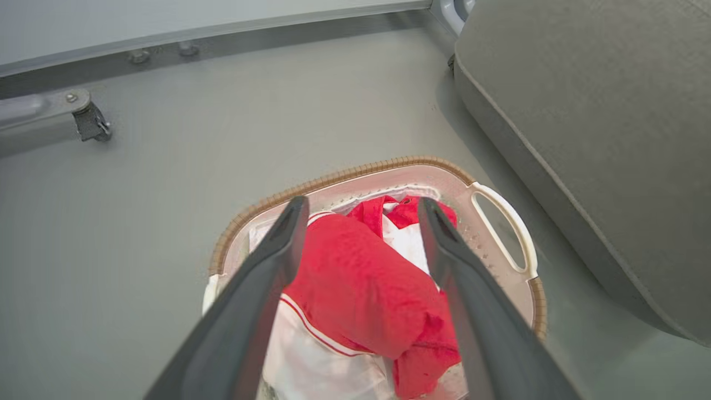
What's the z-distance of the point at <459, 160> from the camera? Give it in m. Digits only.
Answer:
0.511
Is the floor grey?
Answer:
Yes, the floor is grey.
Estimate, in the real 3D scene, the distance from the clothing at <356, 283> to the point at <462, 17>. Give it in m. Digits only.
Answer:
0.687
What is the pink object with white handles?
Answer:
Basket
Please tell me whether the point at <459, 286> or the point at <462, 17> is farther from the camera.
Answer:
point at <462, 17>
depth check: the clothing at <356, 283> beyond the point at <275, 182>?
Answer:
No
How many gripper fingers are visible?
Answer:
Two
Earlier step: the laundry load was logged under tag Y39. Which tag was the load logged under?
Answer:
The load was logged under tag Y39.
